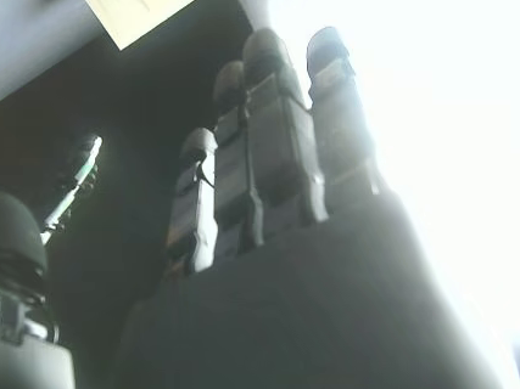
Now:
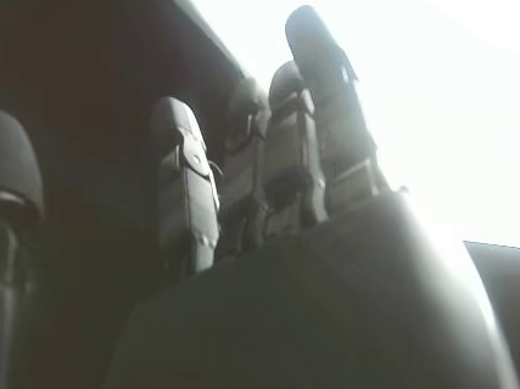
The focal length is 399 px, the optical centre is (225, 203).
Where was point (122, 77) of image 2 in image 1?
[210, 120]
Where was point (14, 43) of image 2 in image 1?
[126, 75]
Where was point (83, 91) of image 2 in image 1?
[174, 126]
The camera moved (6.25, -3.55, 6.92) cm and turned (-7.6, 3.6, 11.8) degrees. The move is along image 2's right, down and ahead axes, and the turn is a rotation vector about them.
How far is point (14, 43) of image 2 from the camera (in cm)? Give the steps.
In image 1: (126, 75)
Lens distortion: small
Corrected for the turn = (126, 75) rotated by (7.6, -3.6, -11.8) degrees = (62, 39)
Shift in x = 62 - 14 = 48 px
Pixels from centre = 62 - 225 = -163 px
Depth = (focal length × move right - pixels from centre × move ahead) / shift = (399 × 6.25 - (-163) × 6.92) / 48 = (2493.75 - (-1127.96)) / 48 = 3621.71 / 48 = 75.5 cm
